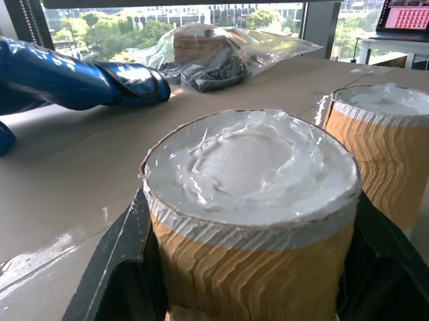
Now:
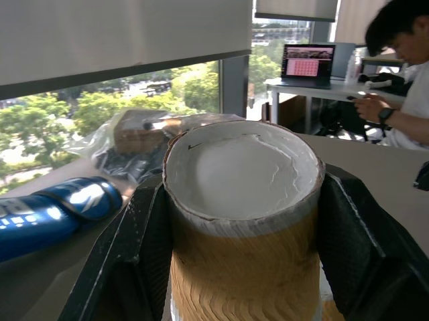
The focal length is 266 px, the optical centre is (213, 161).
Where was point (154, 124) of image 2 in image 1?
[215, 30]
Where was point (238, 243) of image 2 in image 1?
moved
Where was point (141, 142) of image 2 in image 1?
[200, 50]
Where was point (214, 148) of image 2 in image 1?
moved
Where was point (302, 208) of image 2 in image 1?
on the gripper
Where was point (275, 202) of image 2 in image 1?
moved
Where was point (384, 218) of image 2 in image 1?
on the gripper
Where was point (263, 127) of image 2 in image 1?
moved
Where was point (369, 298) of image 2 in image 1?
on the gripper
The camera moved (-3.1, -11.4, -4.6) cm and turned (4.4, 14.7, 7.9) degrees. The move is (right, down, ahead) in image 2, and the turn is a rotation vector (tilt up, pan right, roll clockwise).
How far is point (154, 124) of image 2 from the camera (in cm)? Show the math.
Same point in image 1: (215, 30)
Lens distortion: small
Corrected for the turn = (215, 30) rotated by (-4.4, -14.7, -7.9) degrees = (130, 56)
Disparity in y = 56 - 124 = -68 px
Pixels from centre = 56 - 161 = -105 px
Depth = (focal length * move down - pixels from centre * move ahead) / disparity = (266 * (-11.4) - (-105) * (-4.6)) / (-68) = (-3032.4 - 483) / (-68) = -3515.4 / (-68) = 51.7 cm
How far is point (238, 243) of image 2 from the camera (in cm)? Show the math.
Same point in image 1: it moved, so can't triangulate
Estimated depth: about 6.8 cm
